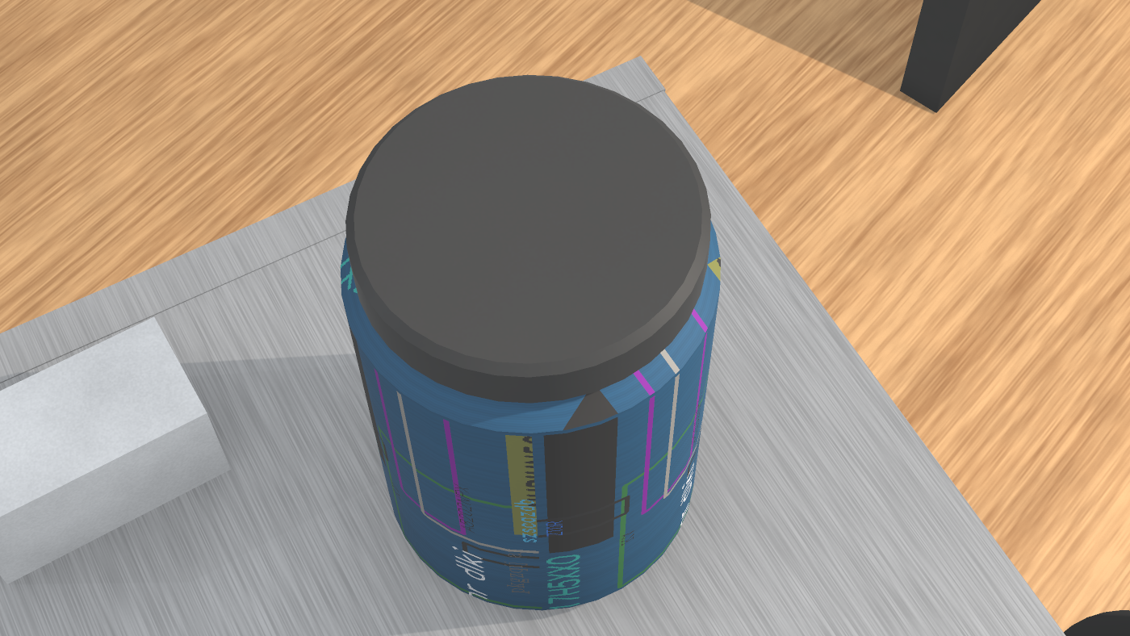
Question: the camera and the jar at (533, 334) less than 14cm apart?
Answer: no

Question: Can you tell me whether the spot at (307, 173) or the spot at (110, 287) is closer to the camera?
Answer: the spot at (110, 287)

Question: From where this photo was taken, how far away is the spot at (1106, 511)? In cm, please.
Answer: 154.7cm

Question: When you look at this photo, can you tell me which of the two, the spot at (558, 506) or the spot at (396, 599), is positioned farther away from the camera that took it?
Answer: the spot at (396, 599)

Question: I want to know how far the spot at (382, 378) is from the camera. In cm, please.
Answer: 35.1cm

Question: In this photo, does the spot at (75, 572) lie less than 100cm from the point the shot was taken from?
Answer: yes

